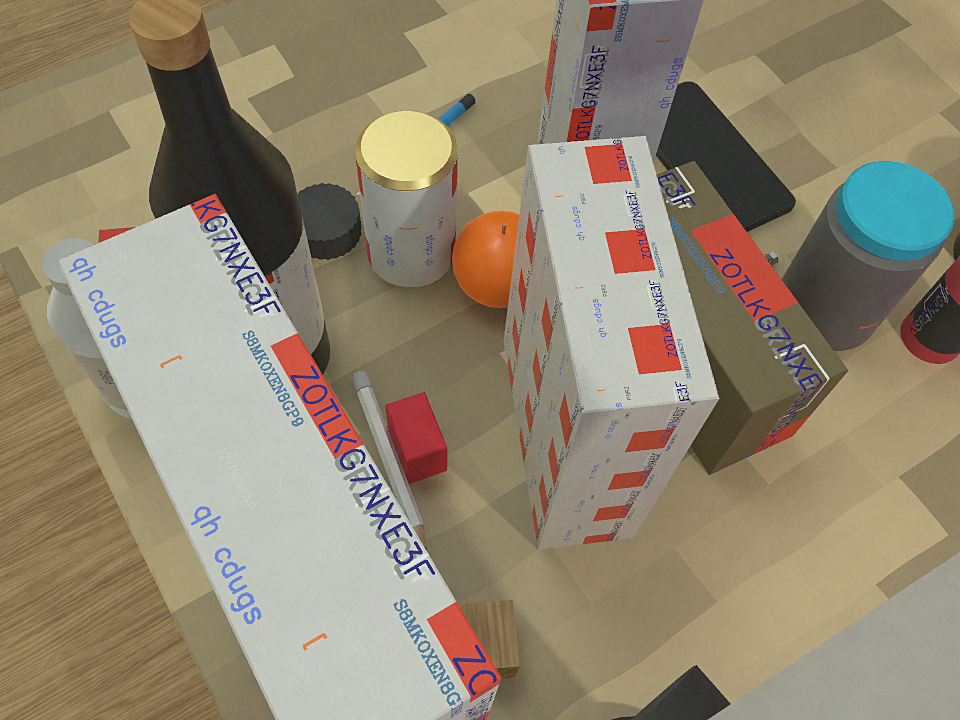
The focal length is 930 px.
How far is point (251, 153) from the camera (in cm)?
46.0
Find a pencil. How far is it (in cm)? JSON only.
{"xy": [388, 452], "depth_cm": 61.4}
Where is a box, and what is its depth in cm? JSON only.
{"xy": [600, 341], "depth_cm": 42.7}
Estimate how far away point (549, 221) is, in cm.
45.8
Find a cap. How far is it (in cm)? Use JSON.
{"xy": [330, 220], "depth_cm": 68.2}
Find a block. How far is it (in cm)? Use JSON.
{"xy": [417, 437], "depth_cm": 58.5}
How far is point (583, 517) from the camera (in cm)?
54.8
